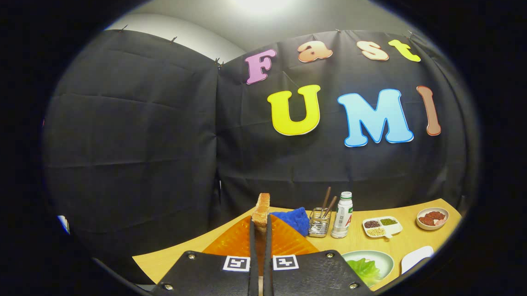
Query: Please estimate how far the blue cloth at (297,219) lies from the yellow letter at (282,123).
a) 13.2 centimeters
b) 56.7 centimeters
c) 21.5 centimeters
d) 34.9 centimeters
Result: b)
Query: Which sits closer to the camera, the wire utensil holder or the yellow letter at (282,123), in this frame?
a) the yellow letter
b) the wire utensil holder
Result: b)
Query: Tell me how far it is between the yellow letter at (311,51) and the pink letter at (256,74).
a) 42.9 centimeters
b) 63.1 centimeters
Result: a)
